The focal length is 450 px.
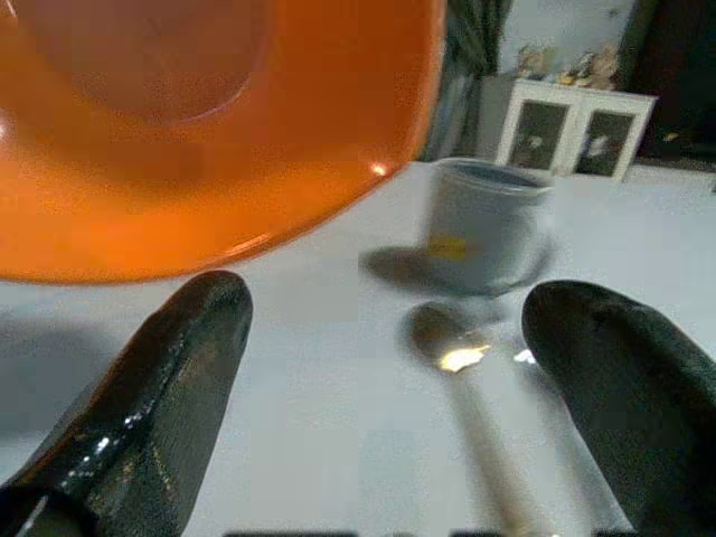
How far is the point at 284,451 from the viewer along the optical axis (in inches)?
6.94

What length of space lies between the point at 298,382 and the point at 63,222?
0.12 metres

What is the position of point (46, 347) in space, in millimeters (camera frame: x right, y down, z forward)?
(-150, 39, 214)

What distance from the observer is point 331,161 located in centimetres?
17.6

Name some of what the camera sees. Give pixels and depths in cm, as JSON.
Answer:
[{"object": "bowl", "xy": [213, 123], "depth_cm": 19.0}, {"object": "grey mug", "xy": [488, 222], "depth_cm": 29.6}, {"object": "spoon", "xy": [449, 347], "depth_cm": 25.3}]

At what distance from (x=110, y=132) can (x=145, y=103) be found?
0.02m

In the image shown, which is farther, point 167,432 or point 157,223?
point 157,223

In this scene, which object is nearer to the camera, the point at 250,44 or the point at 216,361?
the point at 216,361

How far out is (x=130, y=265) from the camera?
0.492 ft

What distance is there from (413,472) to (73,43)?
0.21 metres

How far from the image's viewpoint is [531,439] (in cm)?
20.0

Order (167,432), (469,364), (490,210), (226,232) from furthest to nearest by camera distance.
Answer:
(490,210)
(469,364)
(226,232)
(167,432)

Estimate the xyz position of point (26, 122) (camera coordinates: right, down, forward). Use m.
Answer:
(-0.119, -0.051, 0.160)

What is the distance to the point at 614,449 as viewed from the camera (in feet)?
0.25

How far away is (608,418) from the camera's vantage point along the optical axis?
0.08 m

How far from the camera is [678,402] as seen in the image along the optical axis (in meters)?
0.06

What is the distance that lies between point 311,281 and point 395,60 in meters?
0.17

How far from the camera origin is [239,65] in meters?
0.19
